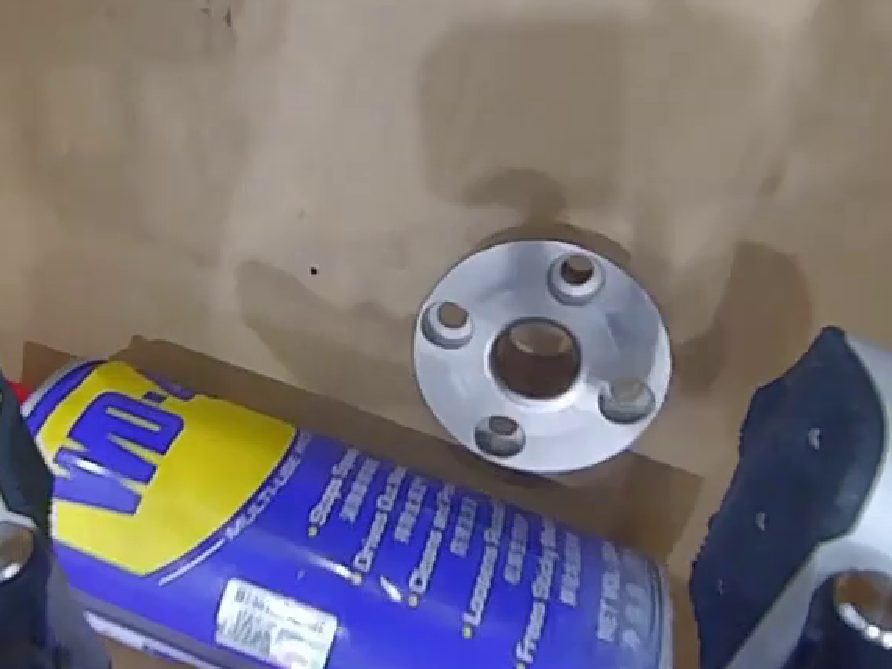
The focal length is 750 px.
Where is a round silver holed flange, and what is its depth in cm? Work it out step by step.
Pixel: (542, 358)
Edges: (414, 355), (670, 355)
Span in the image = 670 − 414 = 256 px
Real span ≈ 5.7 cm
Depth = focal length × real span ÷ span in the image = 750 × 5.7 ÷ 256 = 16.7 cm
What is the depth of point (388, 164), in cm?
17.7
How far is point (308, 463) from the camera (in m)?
0.178
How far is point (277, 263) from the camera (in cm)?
19.5
